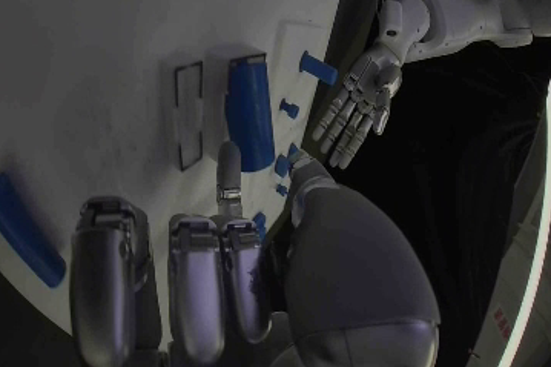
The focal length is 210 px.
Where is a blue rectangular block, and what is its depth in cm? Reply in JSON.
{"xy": [252, 109], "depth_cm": 12.5}
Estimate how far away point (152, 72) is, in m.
0.088
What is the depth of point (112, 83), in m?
0.072
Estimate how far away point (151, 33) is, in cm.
7.7
